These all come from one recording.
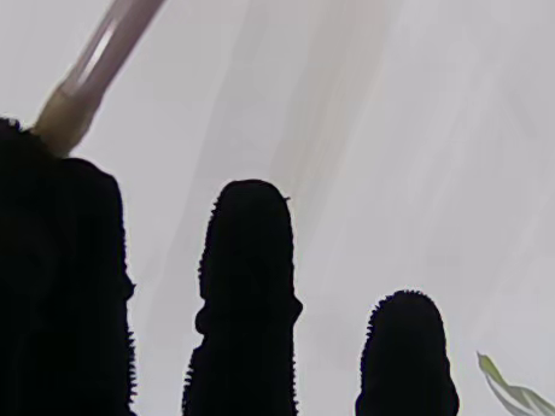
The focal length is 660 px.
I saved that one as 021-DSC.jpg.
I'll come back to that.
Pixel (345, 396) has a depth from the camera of 50.7 centimeters.
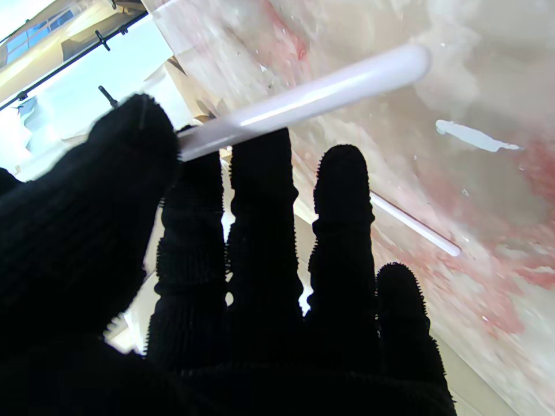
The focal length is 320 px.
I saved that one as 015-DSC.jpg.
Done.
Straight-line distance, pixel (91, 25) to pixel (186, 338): 185.2 centimeters.
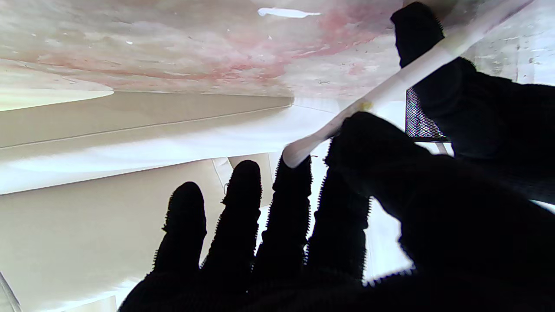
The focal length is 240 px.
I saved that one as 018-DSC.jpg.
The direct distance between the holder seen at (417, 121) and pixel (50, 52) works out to 44.3 centimeters.
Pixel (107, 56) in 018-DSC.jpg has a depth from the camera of 24.3 centimeters.
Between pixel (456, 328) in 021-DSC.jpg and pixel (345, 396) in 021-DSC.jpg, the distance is 10.2 centimeters.
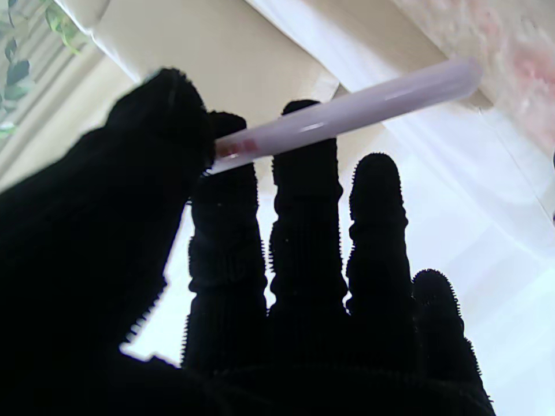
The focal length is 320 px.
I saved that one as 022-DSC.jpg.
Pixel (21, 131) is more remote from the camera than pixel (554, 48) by 30.6 centimeters.
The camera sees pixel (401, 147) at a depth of 44.8 centimeters.
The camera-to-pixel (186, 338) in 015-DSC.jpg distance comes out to 9.1 centimeters.
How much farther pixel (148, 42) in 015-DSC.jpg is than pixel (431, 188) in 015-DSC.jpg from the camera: 108.5 centimeters.
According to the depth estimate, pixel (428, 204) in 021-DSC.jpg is 49.5 centimeters from the camera.
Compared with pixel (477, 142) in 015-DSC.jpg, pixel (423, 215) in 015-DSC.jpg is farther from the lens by 9.3 centimeters.
